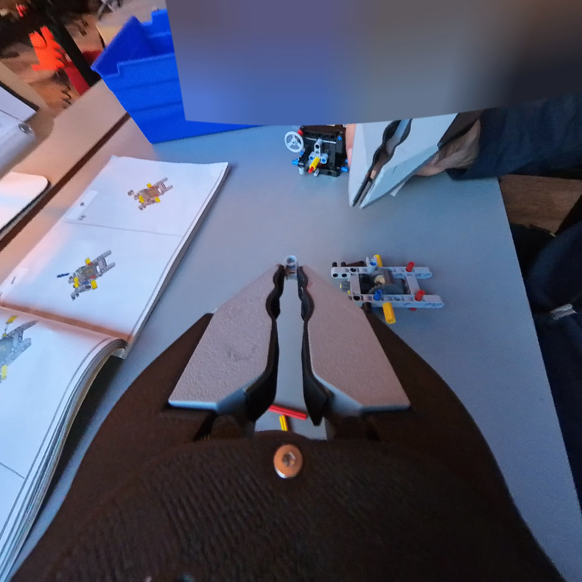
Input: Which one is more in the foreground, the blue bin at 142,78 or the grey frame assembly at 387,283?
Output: Looks like the grey frame assembly.
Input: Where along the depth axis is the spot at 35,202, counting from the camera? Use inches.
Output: About 13.9 inches from the camera.
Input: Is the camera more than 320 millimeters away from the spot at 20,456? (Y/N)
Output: N
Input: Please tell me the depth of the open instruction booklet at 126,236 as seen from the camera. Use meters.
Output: Looks like 0.291 meters.
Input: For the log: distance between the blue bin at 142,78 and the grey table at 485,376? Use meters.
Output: It's about 0.497 meters.
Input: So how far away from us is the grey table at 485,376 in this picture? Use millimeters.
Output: It's roughly 183 millimeters from the lens.
